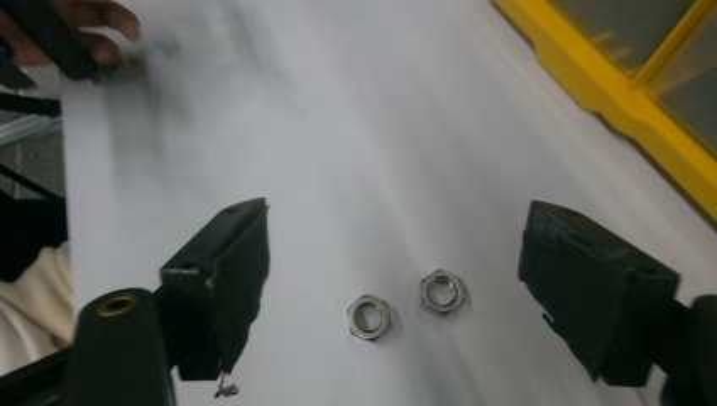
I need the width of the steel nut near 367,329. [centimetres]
2.2 centimetres
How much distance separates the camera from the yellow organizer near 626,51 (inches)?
The camera is 7.8 inches from the yellow organizer near 626,51.
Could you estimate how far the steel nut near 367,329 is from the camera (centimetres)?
Looks like 19.0 centimetres.
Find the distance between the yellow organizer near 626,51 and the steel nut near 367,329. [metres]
Roughly 0.205 metres in a straight line.
